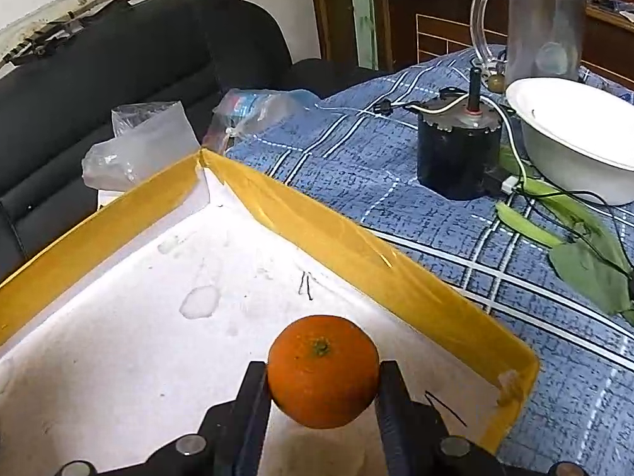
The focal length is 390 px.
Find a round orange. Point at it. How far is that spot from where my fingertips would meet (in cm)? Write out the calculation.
Where the fingertips would meet: pixel (322, 383), depth ≈ 12.9 cm
Round orange: pixel (322, 362), depth ≈ 10.2 cm
Ahead = object depth - fingertip depth = 10.2 - 12.9 = -2.7 cm
Right of the fingertips ≈ 0.0 cm
Down from the fingertips ≈ -1.4 cm
Total distance = √(ahead² + right² + down²) = √((-2.7)² + 0.0² + (-1.4)²) = 3.0 cm
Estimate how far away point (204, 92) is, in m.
0.874
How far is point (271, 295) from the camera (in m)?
0.204
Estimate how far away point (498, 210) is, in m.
0.223
